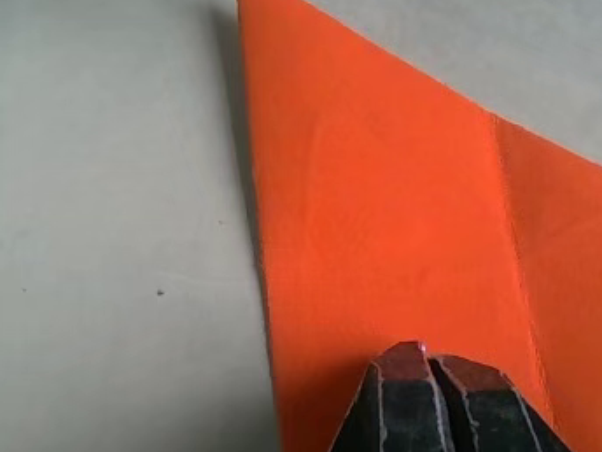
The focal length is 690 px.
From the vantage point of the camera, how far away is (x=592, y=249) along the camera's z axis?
0.118 metres

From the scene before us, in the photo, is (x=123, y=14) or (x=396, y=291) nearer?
(x=396, y=291)

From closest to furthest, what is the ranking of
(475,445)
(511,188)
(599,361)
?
(475,445) → (599,361) → (511,188)

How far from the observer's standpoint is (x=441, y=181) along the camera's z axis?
0.126 meters

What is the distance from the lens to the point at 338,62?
0.139m

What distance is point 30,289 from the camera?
109 millimetres

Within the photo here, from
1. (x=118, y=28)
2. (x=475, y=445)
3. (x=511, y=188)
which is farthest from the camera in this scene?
(x=118, y=28)

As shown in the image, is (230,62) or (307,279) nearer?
(307,279)

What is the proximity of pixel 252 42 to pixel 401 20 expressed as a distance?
3.9 cm

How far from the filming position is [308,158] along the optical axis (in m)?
0.125

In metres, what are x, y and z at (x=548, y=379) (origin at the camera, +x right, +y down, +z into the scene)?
(0.039, 0.024, 0.103)

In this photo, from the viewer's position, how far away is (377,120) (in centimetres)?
13.2

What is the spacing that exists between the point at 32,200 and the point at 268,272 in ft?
0.135

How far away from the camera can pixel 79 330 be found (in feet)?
0.343

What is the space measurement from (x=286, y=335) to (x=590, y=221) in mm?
60

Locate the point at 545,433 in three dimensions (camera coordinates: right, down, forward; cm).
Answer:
(2.6, 2.2, 7.0)

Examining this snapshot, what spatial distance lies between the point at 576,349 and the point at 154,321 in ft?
0.219

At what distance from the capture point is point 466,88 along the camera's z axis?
14.4cm

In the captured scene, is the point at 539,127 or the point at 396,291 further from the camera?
the point at 539,127

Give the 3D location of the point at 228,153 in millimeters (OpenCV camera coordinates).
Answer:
(-13, -13, 129)

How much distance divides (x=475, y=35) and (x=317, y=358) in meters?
0.091

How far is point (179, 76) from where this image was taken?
14.1 centimetres

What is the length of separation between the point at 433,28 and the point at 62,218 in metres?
0.091
